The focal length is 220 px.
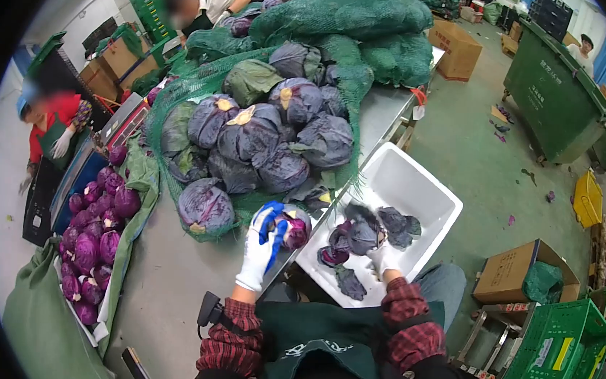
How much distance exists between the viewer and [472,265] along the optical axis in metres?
1.10

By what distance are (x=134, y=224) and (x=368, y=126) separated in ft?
2.74

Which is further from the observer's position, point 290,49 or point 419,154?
point 419,154

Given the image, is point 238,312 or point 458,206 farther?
point 458,206

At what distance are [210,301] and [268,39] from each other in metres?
0.75

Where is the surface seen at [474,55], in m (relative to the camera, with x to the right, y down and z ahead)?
(1.713, -1.439, 1.473)

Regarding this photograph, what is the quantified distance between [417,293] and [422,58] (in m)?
0.76

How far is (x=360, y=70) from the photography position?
590 mm

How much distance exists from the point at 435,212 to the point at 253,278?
80.0 centimetres

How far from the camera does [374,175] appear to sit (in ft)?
3.23

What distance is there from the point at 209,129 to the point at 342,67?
39.1 centimetres

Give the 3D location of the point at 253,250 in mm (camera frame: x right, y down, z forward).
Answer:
(-93, 112, 398)

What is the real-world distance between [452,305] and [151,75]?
11.419 ft

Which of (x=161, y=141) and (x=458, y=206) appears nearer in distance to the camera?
(x=161, y=141)

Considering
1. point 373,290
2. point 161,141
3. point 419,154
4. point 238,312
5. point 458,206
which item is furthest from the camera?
point 419,154

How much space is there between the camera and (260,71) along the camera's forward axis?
1.650 ft

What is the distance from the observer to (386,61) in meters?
0.60

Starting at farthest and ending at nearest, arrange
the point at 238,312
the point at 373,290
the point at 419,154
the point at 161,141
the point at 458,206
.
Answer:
the point at 419,154 → the point at 373,290 → the point at 458,206 → the point at 161,141 → the point at 238,312

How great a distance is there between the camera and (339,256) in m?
0.96

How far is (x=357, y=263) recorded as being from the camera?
3.112 ft

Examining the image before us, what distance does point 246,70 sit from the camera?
1.608 ft

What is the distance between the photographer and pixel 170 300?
0.48 m

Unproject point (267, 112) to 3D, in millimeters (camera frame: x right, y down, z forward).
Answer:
(-73, -157, 435)
